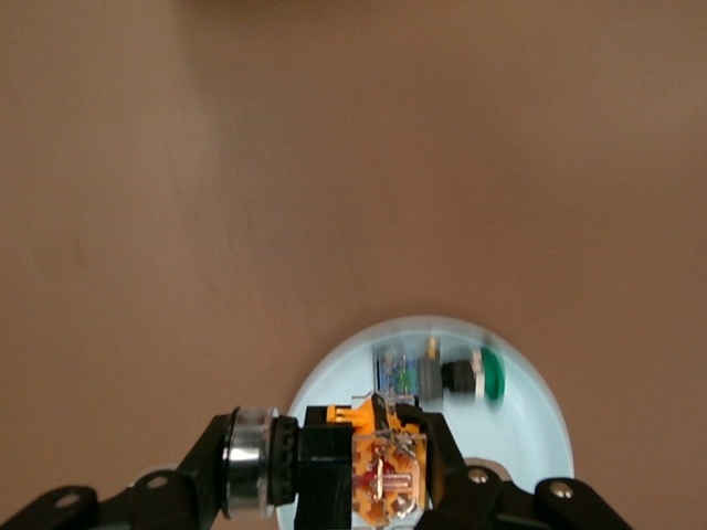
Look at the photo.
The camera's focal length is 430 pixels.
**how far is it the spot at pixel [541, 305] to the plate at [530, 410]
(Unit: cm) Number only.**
7.3

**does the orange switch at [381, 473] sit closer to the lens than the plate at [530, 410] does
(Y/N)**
Y

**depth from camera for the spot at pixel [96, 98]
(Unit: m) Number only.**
0.302

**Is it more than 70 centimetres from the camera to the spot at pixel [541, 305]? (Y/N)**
N

